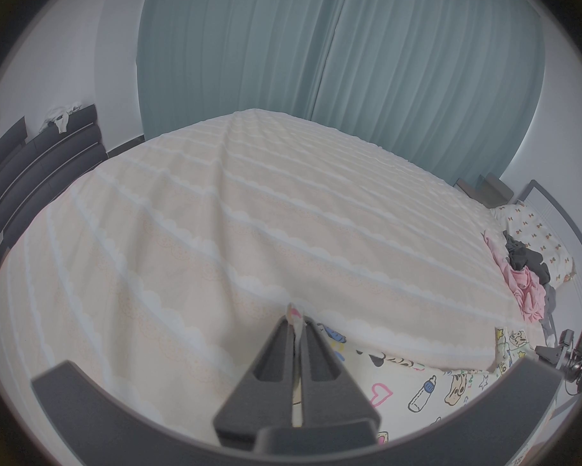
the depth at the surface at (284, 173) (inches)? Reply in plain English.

The range from the camera to the surface at (284, 173) is 12.6 inches.

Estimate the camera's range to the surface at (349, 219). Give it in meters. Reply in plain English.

The camera sees the surface at (349, 219) at a depth of 0.262 meters.

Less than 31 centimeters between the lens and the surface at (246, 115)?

no

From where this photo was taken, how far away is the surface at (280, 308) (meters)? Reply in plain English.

The surface at (280, 308) appears at a camera distance of 0.145 meters.

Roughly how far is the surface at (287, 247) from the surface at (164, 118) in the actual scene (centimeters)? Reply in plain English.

Measured in 3D, the distance from the surface at (287, 247) to the surface at (164, 118) is 178.9 centimeters.

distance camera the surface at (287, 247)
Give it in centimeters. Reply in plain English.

The camera sees the surface at (287, 247) at a depth of 19.7 centimeters.

